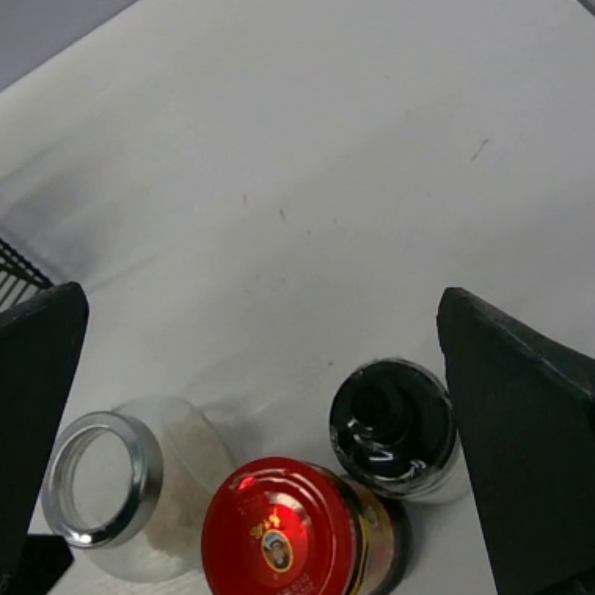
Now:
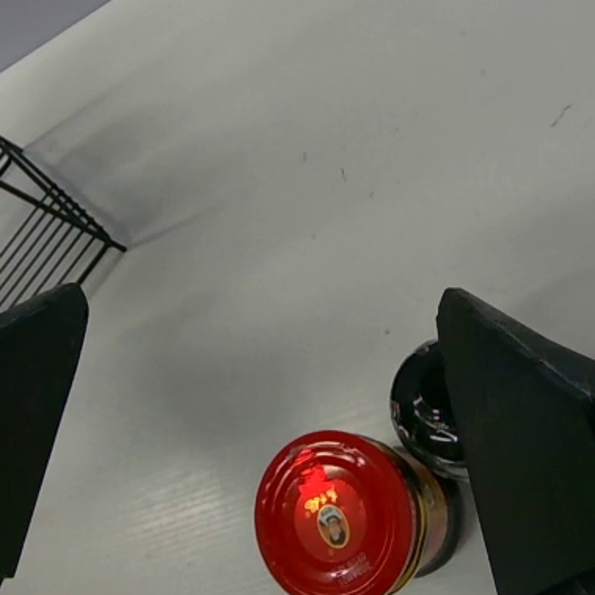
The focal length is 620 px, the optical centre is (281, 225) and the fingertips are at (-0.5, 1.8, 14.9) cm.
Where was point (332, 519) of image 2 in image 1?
[275, 544]
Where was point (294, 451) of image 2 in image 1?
[239, 478]
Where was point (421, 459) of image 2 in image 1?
[361, 479]
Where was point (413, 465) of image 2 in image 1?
[354, 487]
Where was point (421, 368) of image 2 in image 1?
[353, 390]
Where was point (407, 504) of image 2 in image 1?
[346, 524]
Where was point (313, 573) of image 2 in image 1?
out of view
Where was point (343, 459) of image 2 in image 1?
[285, 483]
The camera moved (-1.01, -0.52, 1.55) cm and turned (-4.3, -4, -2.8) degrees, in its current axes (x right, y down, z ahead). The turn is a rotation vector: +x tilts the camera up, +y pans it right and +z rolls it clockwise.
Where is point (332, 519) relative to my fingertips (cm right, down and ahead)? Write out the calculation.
In image 1: (275, 544)
Lens distortion: small
With the camera's turn undone = (275, 544) rotated by (4.3, 4, 2.8) degrees = (304, 488)
Disparity in y = 488 - 519 = -31 px
Pixels from centre = 488 - 225 = 263 px
Depth = (focal length * move down - pixels from centre * move ahead) / disparity = (620 * (-0.52) - 263 * 1.55) / (-31) = (-322.4 - 407.65) / (-31) = -730.05 / (-31) = 23.5 cm
Right of the camera ≈ 1.9 cm
Down from the camera ≈ 11.3 cm
From the fingertips = (right, down, depth) - fingertips = (1.9, 11.3, 23.5) - (-0.5, 1.8, 14.9) = (2.4, 9.5, 8.6) cm
Is that point where the fingertips would close? no
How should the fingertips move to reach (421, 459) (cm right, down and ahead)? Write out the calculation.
In image 1: (361, 479)
Lens distortion: small
With the camera's turn undone = (361, 479) rotated by (4.3, 4, 2.8) degrees = (391, 433)
Disparity in x = 391 - 421 = -30 px
Pixels from centre = 391 - 281 = 110 px
Depth = (focal length * move right - pixels from centre * move ahead) / disparity = (620 * (-1.01) - 110 * 1.55) / (-30) = (-626.2 - 170.5) / (-30) = -796.7 / (-30) = 26.6 cm
Right of the camera = (x - centre x) * depth / focal length = (421 - 281) * 26.6 / 620 = 6.0 cm
Down from the camera = (y - centre y) * depth / focal length = (459 - 225) * 26.6 / 620 = 10.0 cm
From the fingertips = (right, down, depth) - fingertips = (6.0, 10.0, 26.6) - (-0.5, 1.8, 14.9) = (6.5, 8.2, 11.7) cm
Is that point where the fingertips would close? no
